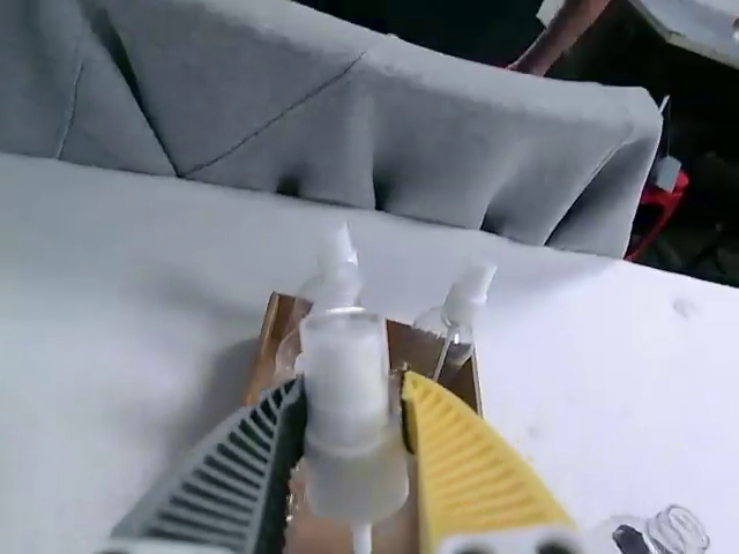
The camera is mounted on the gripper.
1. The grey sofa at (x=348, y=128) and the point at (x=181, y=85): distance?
5.3 inches.
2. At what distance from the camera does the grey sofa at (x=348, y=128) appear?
17.1 inches.
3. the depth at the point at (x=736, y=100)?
65.9 inches.
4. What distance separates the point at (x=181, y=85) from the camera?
16.1 inches.
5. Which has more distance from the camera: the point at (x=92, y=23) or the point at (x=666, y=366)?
The point at (x=666, y=366).
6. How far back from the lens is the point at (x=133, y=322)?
13.7 inches.
